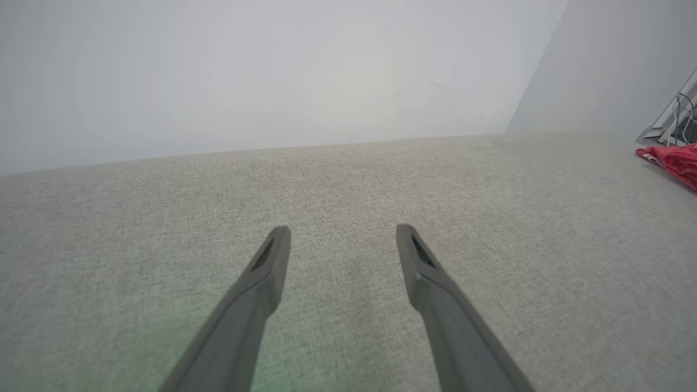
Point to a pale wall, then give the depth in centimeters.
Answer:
(272, 71), 36.8 centimeters
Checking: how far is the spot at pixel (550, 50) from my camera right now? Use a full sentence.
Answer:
Relative to the camera, the spot at pixel (550, 50) sits at a depth of 56.4 centimeters.
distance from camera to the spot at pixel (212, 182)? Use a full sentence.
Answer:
The spot at pixel (212, 182) is at a depth of 20.5 centimeters.
